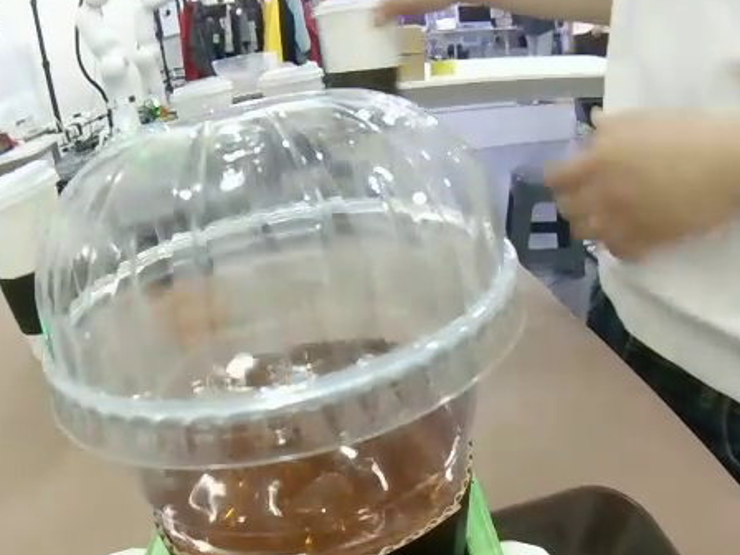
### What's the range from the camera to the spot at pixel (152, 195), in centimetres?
approx. 8.0 centimetres

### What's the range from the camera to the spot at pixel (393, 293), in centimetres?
approx. 8.3 centimetres

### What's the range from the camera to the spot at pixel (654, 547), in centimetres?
approx. 22.7 centimetres

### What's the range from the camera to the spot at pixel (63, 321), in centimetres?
approx. 8.3 centimetres

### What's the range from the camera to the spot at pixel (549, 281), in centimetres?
approx. 239.8 centimetres

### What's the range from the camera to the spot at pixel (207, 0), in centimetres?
approx. 223.7 centimetres

